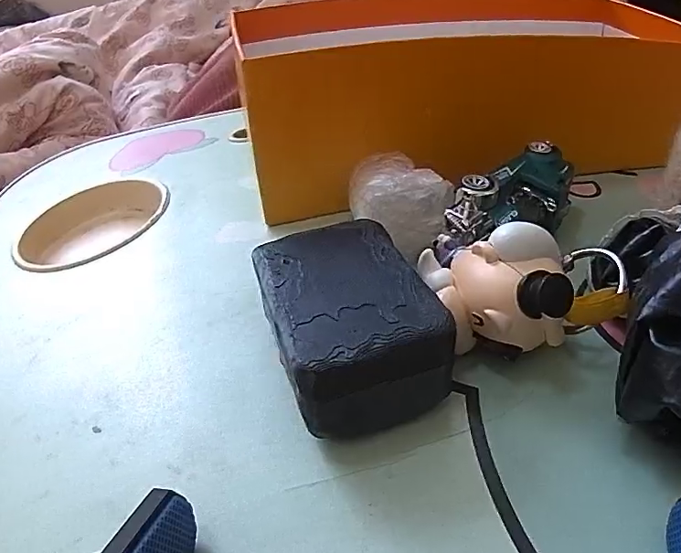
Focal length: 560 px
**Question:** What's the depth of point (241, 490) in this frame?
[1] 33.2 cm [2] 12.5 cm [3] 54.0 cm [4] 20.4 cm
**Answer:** 2

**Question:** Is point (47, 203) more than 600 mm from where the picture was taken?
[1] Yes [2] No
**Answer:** 2

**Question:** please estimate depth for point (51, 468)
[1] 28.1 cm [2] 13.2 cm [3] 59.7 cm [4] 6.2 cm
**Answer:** 2

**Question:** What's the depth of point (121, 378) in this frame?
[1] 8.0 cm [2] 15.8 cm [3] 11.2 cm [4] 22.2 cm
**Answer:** 2

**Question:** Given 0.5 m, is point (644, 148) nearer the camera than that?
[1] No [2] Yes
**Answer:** 2

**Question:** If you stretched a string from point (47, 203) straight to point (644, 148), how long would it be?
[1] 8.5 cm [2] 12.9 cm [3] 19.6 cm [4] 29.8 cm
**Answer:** 4

